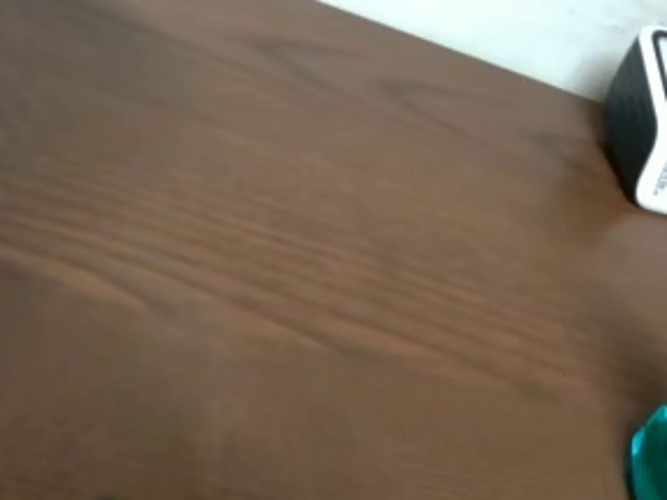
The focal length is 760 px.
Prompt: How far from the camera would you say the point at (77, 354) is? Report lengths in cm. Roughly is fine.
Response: Close to 30 centimeters.

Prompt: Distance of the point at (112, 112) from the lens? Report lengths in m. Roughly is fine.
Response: 0.41 meters or so.

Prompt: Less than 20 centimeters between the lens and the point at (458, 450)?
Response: No

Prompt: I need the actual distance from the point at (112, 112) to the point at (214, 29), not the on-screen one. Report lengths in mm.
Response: Looks like 125 millimeters.

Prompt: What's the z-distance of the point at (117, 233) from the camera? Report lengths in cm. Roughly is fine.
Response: It's roughly 35 centimeters from the lens.

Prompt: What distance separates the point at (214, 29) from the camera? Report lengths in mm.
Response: Roughly 508 millimeters.

